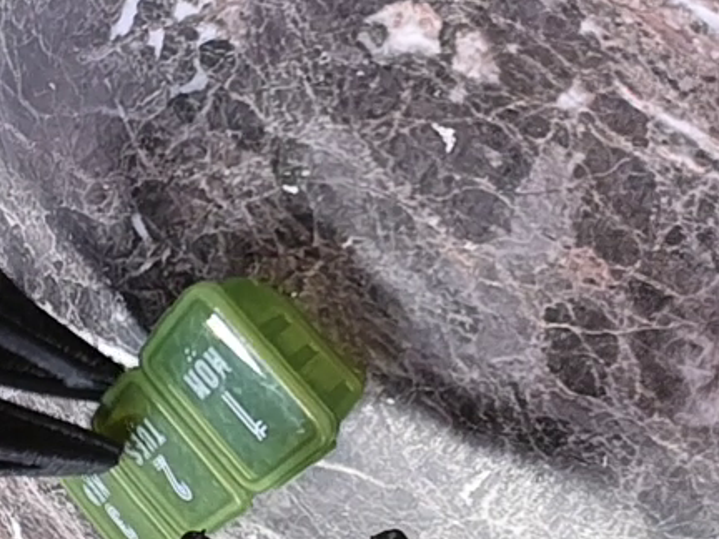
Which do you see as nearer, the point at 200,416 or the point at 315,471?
the point at 200,416

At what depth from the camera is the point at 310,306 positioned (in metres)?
0.124

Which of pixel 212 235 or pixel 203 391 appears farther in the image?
pixel 212 235

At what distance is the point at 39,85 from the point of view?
146 mm

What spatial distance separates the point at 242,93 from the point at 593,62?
7.4cm

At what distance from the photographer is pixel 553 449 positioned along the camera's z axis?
0.109 m

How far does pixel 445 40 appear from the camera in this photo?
10.2cm

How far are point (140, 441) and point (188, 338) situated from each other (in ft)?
0.105

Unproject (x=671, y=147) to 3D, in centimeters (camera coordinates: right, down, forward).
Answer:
(5.6, -2.1, 9.1)

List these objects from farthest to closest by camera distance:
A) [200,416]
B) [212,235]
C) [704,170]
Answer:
[212,235] → [200,416] → [704,170]

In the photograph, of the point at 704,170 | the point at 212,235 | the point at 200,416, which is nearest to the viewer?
the point at 704,170

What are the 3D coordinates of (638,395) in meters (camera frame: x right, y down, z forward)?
(0.055, 0.024, 0.101)

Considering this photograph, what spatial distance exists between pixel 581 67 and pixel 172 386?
0.330ft

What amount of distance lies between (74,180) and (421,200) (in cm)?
10.1

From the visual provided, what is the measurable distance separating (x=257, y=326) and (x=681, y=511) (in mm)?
97

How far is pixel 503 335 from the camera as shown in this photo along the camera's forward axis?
10.9 centimetres

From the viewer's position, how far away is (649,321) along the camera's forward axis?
9.8cm

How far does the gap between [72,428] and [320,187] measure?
0.073 meters

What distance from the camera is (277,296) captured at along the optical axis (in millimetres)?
117

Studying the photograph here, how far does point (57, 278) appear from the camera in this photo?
0.157 meters

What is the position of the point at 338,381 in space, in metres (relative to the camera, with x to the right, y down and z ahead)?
(-0.004, 0.022, 0.112)

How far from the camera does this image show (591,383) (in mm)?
104
